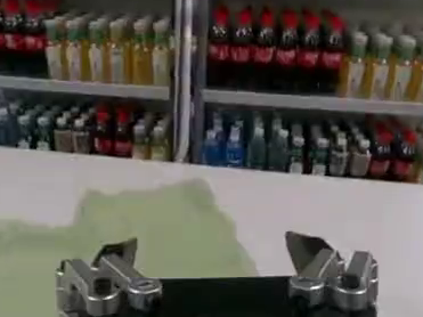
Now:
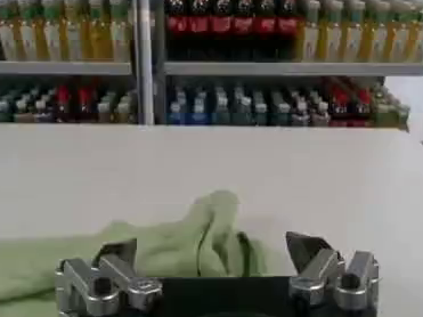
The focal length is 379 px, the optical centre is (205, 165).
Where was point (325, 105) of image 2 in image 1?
[367, 143]
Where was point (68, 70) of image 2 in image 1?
[108, 91]
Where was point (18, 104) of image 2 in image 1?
[59, 121]
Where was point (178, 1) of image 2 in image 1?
[221, 30]
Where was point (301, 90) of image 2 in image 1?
[342, 125]
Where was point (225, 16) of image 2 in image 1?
[267, 47]
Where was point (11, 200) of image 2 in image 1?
[25, 233]
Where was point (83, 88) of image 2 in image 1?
[121, 110]
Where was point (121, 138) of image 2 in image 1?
[146, 172]
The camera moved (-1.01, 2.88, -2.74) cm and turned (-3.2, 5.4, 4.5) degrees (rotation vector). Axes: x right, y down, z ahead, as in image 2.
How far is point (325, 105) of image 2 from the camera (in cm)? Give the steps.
Match in image 1: (367, 143)
Lens distortion: small
With the camera's turn undone = (367, 143) rotated by (3.2, -5.4, -4.5) degrees = (324, 112)
Parallax in y = 112 − 105 = 7 px, too small to triangulate
Estimated depth ≈ 132.6 cm
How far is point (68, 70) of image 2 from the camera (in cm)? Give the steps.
Match in image 1: (108, 91)
Lens distortion: small
With the camera's turn undone = (108, 91) rotated by (3.2, -5.4, -4.5) degrees = (61, 76)
Parallax in x = 61 − 68 = -7 px, too small to triangulate
Estimated depth ≈ 123.8 cm
